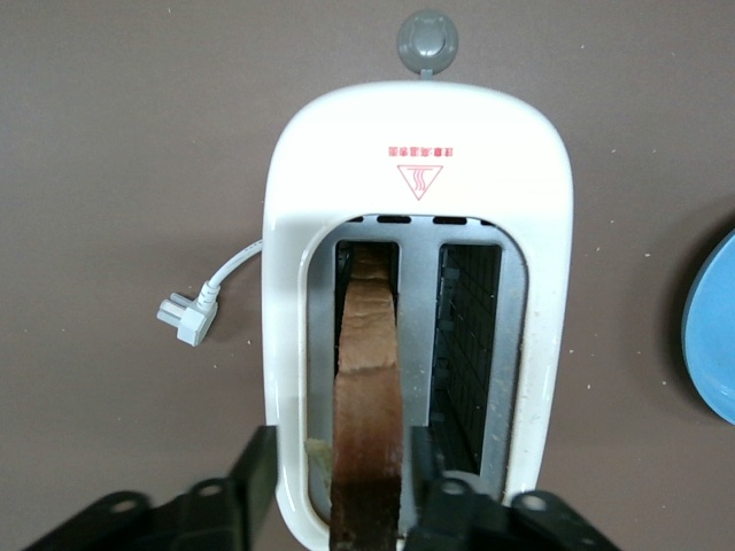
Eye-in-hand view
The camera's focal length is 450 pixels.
depth from camera for the spot at pixel [327, 378]
[a] 0.13 meters [b] 0.19 meters
Answer: [b] 0.19 meters
What is the depth value of the spot at pixel [37, 346]?
[a] 0.56 meters [b] 0.36 meters
Answer: [b] 0.36 meters
The spot at pixel [626, 499] — depth?
[a] 0.39 meters [b] 0.58 meters
Answer: [a] 0.39 meters
At what distance from the camera does the spot at pixel [363, 225] appear?
[a] 0.18 meters [b] 0.11 meters
Answer: [a] 0.18 meters
What's the distance to the spot at pixel [394, 372] from the camera position?
[a] 0.09 meters [b] 0.13 meters
Answer: [b] 0.13 meters
